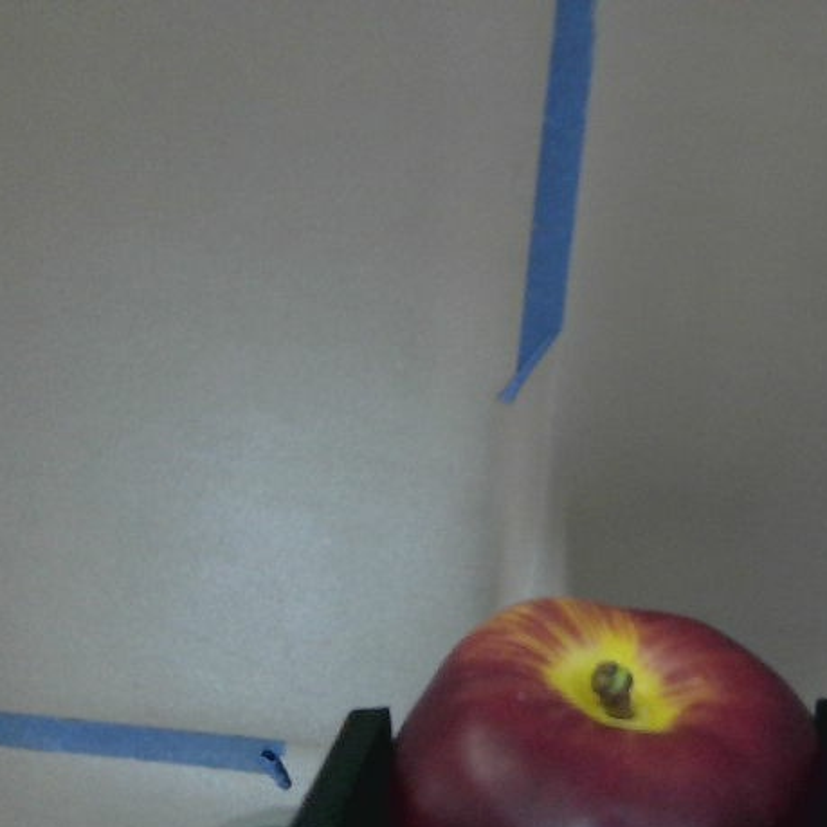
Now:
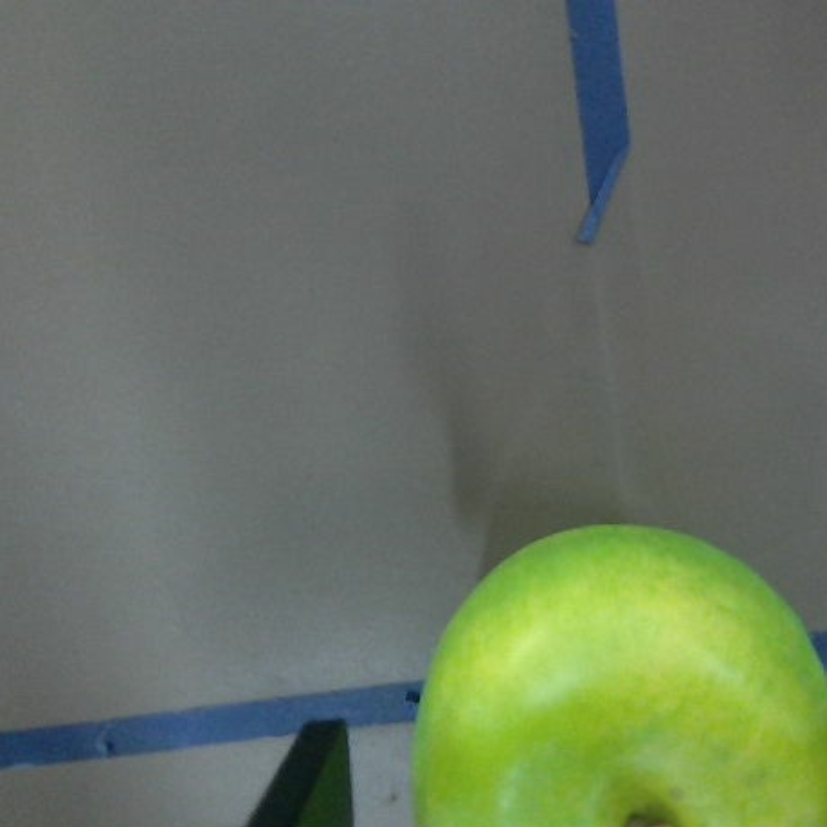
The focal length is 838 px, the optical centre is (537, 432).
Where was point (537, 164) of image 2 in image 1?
[478, 327]
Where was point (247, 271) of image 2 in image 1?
[207, 354]
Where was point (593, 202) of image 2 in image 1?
[519, 369]
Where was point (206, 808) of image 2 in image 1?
[63, 806]
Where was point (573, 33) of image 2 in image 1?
[533, 226]
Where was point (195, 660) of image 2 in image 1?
[83, 675]
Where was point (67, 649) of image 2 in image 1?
out of view
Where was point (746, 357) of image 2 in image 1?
[620, 529]
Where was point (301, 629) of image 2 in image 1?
[184, 671]
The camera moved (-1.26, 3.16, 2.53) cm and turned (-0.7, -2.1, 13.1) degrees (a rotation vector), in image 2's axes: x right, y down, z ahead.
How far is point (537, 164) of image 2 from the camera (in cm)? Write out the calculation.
In image 1: (478, 327)
Lens distortion: small
Without the rotation = (478, 327) rotated by (0.7, 2.1, -13.1) degrees = (485, 330)
Disparity in y = 330 − 164 = 166 px
Pixels from centre = 330 − 432 = -102 px
Depth = (focal length × move down − pixels from centre × move ahead) ÷ disparity = (838 × 3.16 − (-102) × 2.53) ÷ 166 = (2648.08 − (-258.06)) ÷ 166 = 2906.14 ÷ 166 = 17.5 cm
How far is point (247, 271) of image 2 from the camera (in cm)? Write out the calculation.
In image 1: (207, 354)
Lens distortion: small
Without the rotation = (207, 354) rotated by (0.7, 2.1, -13.1) degrees = (231, 417)
Disparity in y = 417 − 271 = 146 px
Pixels from centre = 417 − 432 = -15 px
Depth = (focal length × move down − pixels from centre × move ahead) ÷ disparity = (838 × 3.16 − (-15) × 2.53) ÷ 146 = (2648.08 − (-37.95)) ÷ 146 = 2686.03 ÷ 146 = 18.4 cm
